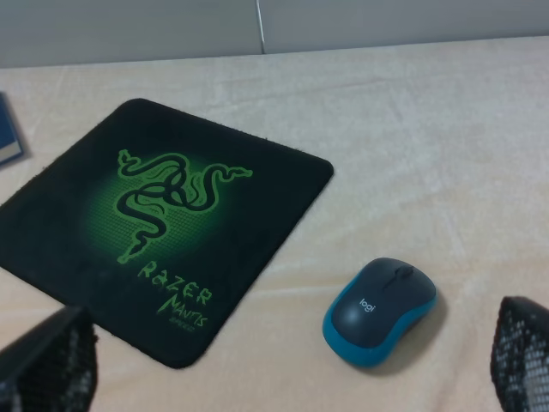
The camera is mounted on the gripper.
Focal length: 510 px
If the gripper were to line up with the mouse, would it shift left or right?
right
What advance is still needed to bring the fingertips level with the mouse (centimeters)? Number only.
22.3
